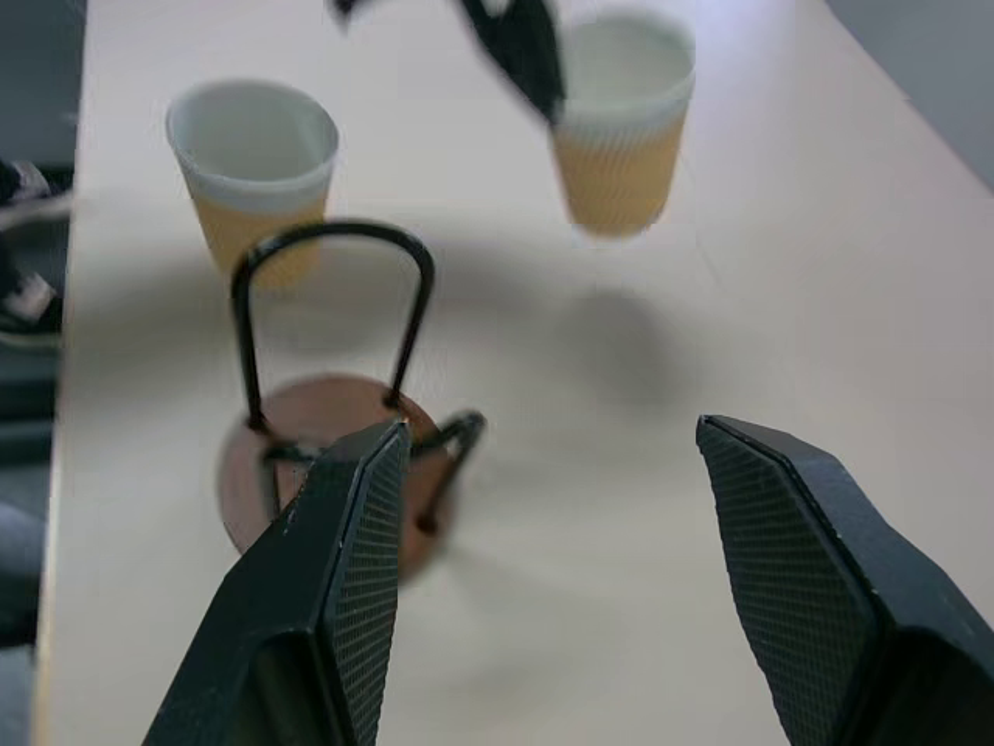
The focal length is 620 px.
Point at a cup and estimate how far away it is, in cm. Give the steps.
Location: (253, 143)
Endpoints: (189, 190), (337, 135)
Apparent size = sqrt((337 - 189)^2 + (190 - 135)^2) = 158 px
Actual size ≈ 7.2 cm
Depth = focal length * actual size / apparent size = 620 * 7.2 / 158 = 28.3 cm
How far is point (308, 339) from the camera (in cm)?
32.4
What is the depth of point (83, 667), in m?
0.230
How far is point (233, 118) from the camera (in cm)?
28.8
